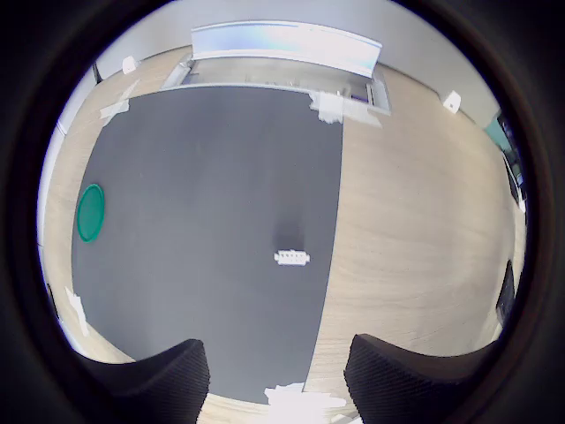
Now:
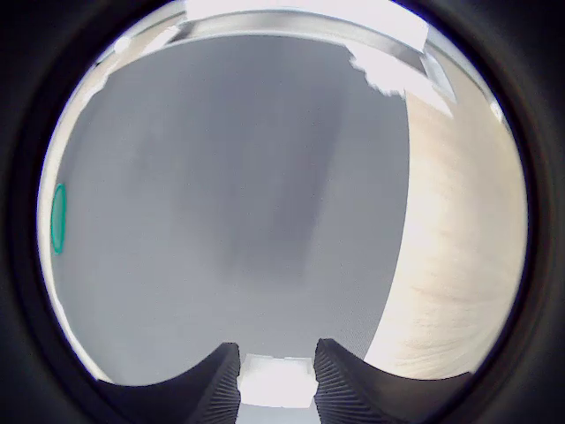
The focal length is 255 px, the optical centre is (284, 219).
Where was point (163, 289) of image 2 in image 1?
[210, 239]
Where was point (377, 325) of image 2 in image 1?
[334, 251]
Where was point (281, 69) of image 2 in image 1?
[269, 115]
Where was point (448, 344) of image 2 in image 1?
[400, 277]
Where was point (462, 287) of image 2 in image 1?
[396, 233]
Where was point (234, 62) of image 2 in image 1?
[241, 109]
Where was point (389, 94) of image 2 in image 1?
[332, 121]
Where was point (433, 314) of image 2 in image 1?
[374, 248]
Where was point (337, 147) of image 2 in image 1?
[301, 158]
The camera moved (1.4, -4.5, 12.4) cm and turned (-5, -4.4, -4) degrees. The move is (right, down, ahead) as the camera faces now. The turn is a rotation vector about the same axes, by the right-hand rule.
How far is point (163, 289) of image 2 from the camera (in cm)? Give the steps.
Match in image 1: (210, 239)
Lens distortion: too large to triangulate
Depth ≈ 12.1 cm
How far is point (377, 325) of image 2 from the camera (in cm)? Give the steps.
Match in image 1: (334, 251)
Lens distortion: too large to triangulate
Depth ≈ 11.9 cm
